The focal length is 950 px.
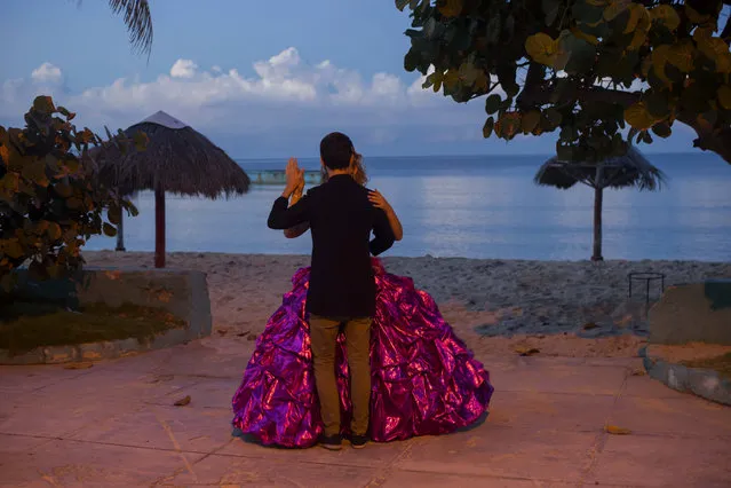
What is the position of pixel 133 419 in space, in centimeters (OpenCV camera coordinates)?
(-137, 104, 561)

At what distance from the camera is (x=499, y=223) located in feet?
119

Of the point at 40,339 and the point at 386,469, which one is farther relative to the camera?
the point at 40,339

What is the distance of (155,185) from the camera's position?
14.7m

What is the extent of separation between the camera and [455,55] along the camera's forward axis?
5562 millimetres

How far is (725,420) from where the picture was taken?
17.5ft

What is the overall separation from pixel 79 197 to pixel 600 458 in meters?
4.72

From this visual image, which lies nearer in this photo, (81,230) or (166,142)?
(81,230)

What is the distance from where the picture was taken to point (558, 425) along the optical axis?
17.6 ft

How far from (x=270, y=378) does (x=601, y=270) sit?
32.5 feet

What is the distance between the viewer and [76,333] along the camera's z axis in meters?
7.43

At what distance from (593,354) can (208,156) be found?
27.4ft

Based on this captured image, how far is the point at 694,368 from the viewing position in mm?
6074

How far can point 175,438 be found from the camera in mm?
5219

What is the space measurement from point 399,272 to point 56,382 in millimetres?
8852

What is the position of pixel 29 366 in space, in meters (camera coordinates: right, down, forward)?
(-2.55, 0.92, 7.18)

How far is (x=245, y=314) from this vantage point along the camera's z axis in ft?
37.0

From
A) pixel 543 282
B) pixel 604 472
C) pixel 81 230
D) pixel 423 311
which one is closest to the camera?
pixel 604 472

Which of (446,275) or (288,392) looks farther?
(446,275)

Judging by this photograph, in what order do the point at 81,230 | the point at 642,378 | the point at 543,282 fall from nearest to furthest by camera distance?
the point at 642,378
the point at 81,230
the point at 543,282

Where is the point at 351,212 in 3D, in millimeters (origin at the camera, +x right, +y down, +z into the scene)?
(-70, -161, 4863)

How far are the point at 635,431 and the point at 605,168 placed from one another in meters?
14.2

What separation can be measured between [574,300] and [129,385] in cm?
646
